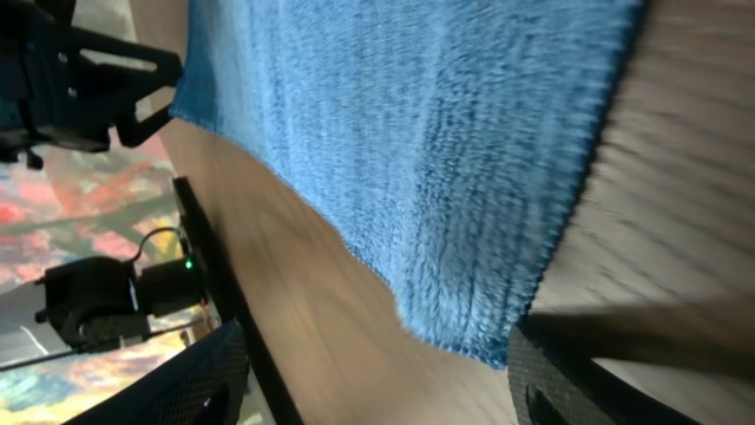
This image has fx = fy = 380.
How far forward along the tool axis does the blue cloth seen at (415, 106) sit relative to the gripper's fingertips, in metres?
About 0.034 metres.
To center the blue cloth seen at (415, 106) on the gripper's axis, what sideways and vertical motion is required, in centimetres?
Shift 1.1 centimetres to the right and 5.4 centimetres up.
